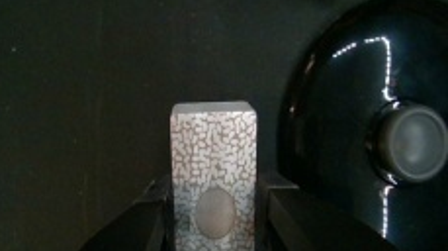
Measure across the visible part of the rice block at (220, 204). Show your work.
Physical span ≈ 3.1 cm
Edges: (175, 204), (253, 204)
Apparent span = 253 − 175 = 78 px
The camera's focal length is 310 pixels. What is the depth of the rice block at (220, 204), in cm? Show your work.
Depth = focal length × physical span / apparent span = 310 × 3.1 / 78 = 12.3 cm
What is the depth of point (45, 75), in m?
0.20
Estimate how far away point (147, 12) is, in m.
0.19
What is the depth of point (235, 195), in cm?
12.1
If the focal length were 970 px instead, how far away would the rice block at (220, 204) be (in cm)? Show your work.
Depth = focal length × physical span / apparent span = 970 × 3.1 / 78 = 38.6 cm
